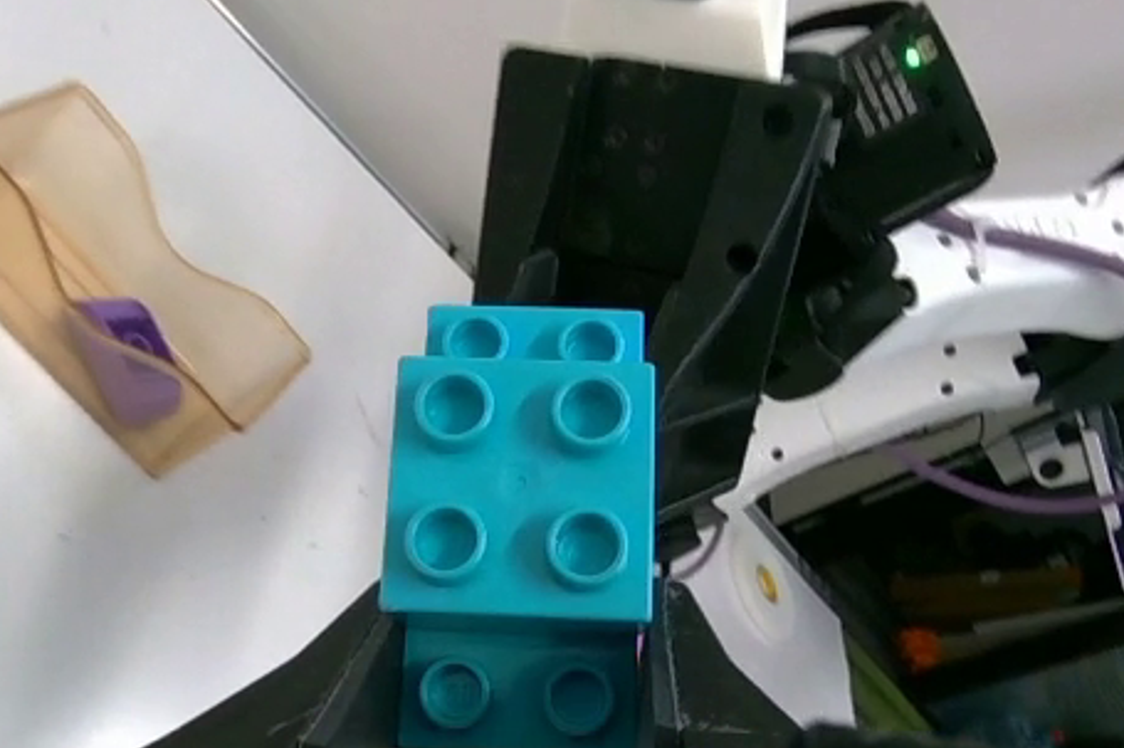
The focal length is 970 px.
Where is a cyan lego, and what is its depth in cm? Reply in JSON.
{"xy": [463, 332], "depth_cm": 13.6}
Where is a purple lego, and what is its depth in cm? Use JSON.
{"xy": [139, 393], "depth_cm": 43.6}
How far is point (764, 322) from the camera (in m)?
0.244
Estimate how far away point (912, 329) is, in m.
0.418
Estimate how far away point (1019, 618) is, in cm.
426.4
